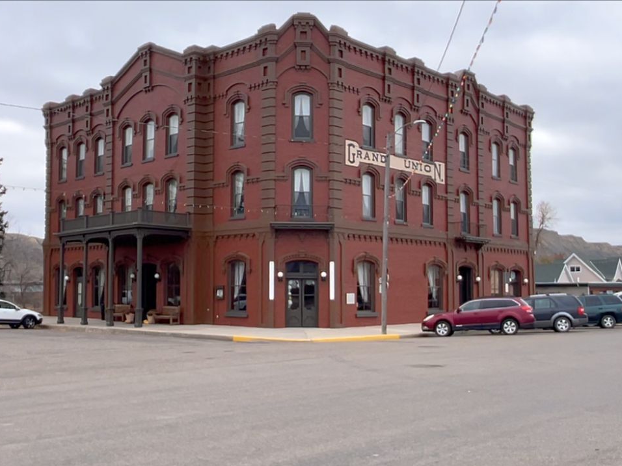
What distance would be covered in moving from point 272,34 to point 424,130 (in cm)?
969

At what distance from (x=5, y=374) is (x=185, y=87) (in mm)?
20572

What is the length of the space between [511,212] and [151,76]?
2169 cm

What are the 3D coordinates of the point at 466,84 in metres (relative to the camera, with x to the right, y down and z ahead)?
(8.13, -7.78, 38.50)

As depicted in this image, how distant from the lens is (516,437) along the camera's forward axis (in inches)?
323

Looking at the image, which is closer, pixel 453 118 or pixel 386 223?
pixel 386 223

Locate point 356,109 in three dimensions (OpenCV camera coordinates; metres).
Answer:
(1.98, -5.35, 31.72)

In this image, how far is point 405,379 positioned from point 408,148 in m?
22.5

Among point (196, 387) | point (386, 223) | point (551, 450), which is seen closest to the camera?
point (551, 450)

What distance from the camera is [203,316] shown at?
1268 inches

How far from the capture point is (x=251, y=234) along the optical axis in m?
30.7

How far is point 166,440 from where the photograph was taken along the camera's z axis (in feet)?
26.3

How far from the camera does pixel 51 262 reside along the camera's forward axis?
138ft

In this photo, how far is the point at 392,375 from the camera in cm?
1407

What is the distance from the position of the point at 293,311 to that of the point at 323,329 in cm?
177

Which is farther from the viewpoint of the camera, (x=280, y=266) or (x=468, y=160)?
(x=468, y=160)

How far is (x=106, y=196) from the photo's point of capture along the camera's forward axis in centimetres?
3743

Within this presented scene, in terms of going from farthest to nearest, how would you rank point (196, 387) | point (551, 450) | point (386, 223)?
point (386, 223)
point (196, 387)
point (551, 450)

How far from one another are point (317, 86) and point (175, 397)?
2117 cm

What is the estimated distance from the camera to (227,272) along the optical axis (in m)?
31.7

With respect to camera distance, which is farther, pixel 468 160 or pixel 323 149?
pixel 468 160

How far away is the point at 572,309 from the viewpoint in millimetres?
29293

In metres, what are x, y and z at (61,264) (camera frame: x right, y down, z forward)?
(-11.96, 1.50, 34.60)
